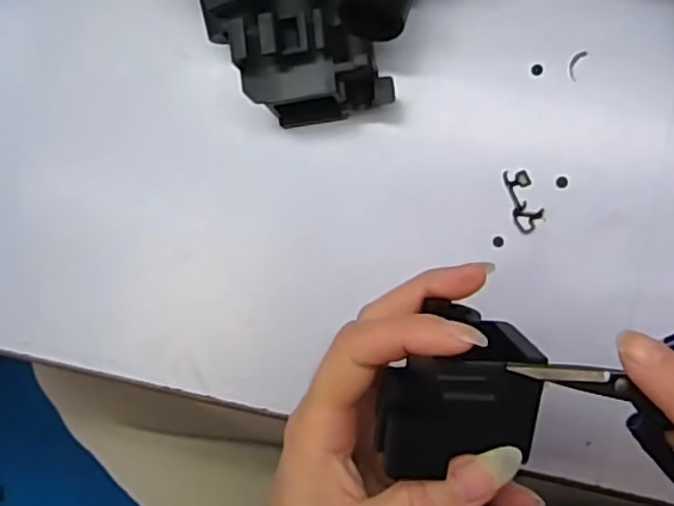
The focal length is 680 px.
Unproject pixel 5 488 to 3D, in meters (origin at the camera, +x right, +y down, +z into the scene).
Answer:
(-0.574, 0.408, 1.186)

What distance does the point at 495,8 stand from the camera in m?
0.321

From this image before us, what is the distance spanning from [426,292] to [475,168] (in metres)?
0.090

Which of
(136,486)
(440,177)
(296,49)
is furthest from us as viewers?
(136,486)

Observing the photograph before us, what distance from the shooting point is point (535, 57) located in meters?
0.316

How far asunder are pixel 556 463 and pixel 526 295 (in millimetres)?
79

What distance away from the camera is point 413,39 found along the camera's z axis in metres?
0.330

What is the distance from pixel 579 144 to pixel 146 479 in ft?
1.396

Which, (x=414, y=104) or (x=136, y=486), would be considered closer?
(x=414, y=104)

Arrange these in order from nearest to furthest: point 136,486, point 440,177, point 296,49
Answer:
point 296,49, point 440,177, point 136,486

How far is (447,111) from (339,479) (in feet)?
0.594

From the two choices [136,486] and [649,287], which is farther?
[136,486]

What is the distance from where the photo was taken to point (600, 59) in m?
0.310

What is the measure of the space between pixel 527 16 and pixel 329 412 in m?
0.209

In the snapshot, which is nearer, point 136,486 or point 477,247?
point 477,247

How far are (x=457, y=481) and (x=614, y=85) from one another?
0.653ft

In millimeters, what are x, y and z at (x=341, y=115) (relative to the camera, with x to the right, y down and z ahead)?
(2, -65, 320)

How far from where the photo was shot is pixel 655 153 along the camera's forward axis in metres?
0.304

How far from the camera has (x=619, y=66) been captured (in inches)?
12.14

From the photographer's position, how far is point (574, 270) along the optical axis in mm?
309

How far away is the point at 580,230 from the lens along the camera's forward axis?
0.309 m

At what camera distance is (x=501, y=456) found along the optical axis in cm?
20.7

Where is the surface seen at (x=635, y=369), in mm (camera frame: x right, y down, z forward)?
(90, 35, 203)
